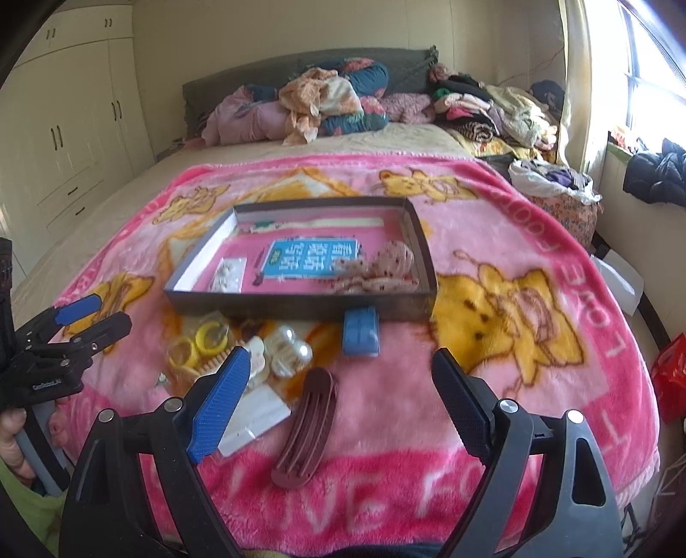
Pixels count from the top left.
[request] What's the small blue box at pixel (361, 330)'s width in mm? Return JSON.
[reply] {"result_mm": 32}
[request] Find the real distance, not the image one, between the maroon hair clip at pixel (308, 425) and the shallow dark box at pixel (300, 307). (Unit: mm) Return JSON.
[reply] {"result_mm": 111}
[request] I'd like to know the distance between the dotted scrunchie at pixel (377, 270) and the small blue box at pixel (361, 330). (Unit: mm) Return JSON.
[reply] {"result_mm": 80}
[request] The bag at pixel (201, 343) is how far from the pink bear blanket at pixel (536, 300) in mm? Return JSON.
[reply] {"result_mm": 382}
